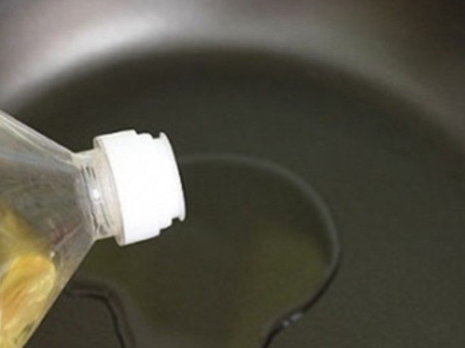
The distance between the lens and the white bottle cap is 0.452m.
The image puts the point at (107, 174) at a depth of 0.456m.
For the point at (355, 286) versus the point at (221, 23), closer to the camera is the point at (355, 286).
